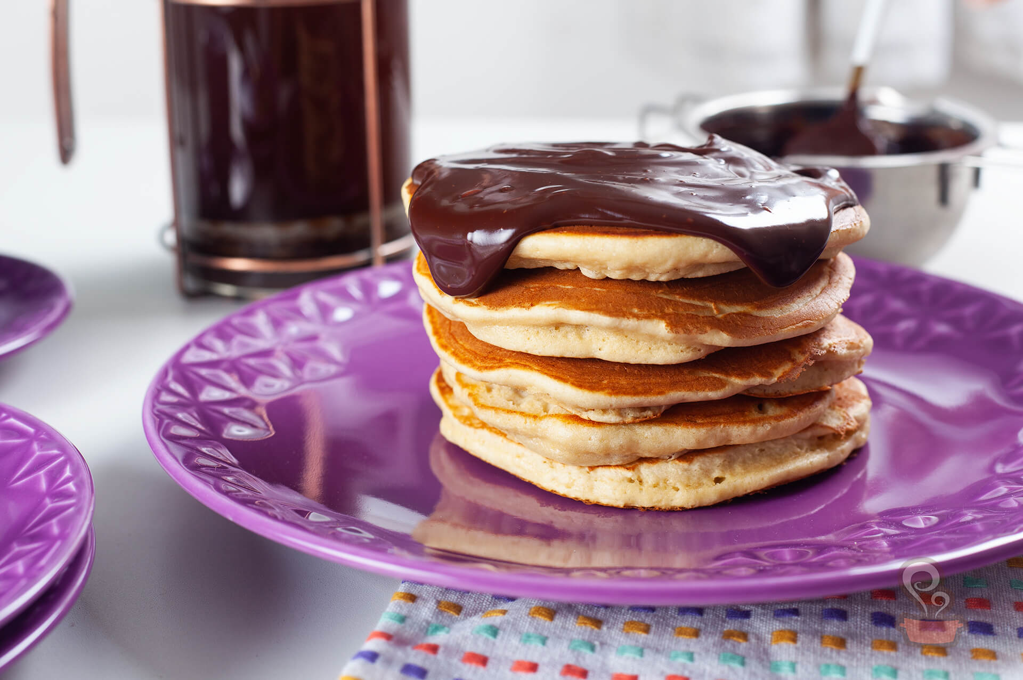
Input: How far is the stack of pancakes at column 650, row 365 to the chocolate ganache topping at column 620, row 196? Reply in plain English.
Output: The stack of pancakes at column 650, row 365 and the chocolate ganache topping at column 620, row 196 are 1.9 in apart.
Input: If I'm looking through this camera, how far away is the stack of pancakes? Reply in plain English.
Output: Looking through the camera, the stack of pancakes is about 16.2 in away.
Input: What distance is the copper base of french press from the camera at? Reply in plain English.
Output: The camera sees the copper base of french press at a depth of 22.4 in.
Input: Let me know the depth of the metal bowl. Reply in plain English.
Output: The image puts the metal bowl at a depth of 22.4 in.
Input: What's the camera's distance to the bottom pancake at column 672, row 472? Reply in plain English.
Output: The bottom pancake at column 672, row 472 lies at roughly 16.3 in from the camera.
